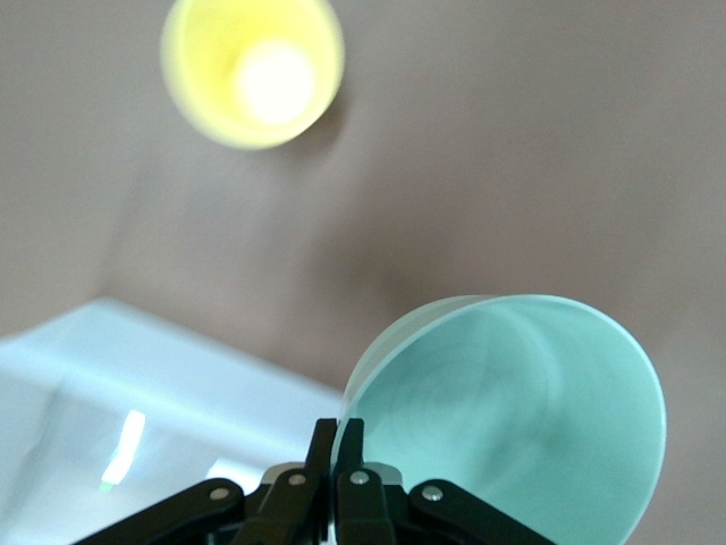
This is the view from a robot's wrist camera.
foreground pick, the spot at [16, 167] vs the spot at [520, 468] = the spot at [520, 468]
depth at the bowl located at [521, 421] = 0.20 meters
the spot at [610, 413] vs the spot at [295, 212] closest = the spot at [610, 413]
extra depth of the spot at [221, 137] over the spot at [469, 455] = 0.08 meters
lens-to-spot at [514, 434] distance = 0.20 meters
